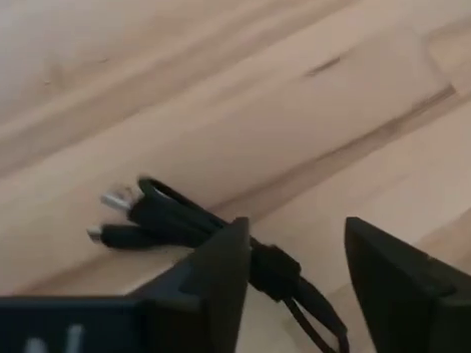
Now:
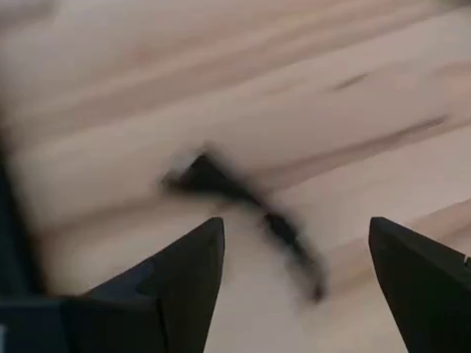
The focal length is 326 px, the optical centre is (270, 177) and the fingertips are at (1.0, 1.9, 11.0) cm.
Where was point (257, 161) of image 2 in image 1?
[217, 189]
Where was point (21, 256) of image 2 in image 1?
out of view
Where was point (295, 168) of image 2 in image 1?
[272, 188]
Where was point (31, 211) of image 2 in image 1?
out of view
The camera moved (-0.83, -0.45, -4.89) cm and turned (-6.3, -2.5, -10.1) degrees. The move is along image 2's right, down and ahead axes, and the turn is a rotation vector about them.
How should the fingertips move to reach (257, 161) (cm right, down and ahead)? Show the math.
Same point in image 1: (217, 189)
Lens distortion: small
Without the rotation = (217, 189) rotated by (6.3, 2.5, 10.1) degrees = (233, 145)
Parallax in x = 233 - 257 = -24 px
Pixels from centre = 233 - 270 = -37 px
Depth = (focal length * move right - pixels from centre * move ahead) / parallax = (326 * (-0.83) - (-37) * (-4.89)) / (-24) = (-270.58 - 180.93) / (-24) = -451.51 / (-24) = 18.8 cm
Right of the camera = (x - centre x) * depth / focal length = (257 - 270) * 18.8 / 326 = -0.7 cm
Down from the camera = (y - centre y) * depth / focal length = (161 - 177) * 18.8 / 326 = -0.9 cm
Offset = (right, down, depth) - fingertips = (-0.7, -0.9, 18.8) - (1.0, 1.9, 11.0) = (-1.7, -2.8, 7.8) cm
Would the fingertips close on that exact spot? no
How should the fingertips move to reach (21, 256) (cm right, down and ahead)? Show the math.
Same point in image 1: out of view, so can't triangulate
Depth by eye ~ 17.9 cm
Right of the camera ~ -13.9 cm
Down from the camera ~ 4.4 cm
Offset = (right, down, depth) - fingertips = (-13.9, 4.4, 17.9) - (1.0, 1.9, 11.0) = (-14.9, 2.5, 6.9) cm
Would the fingertips close on that exact spot? no
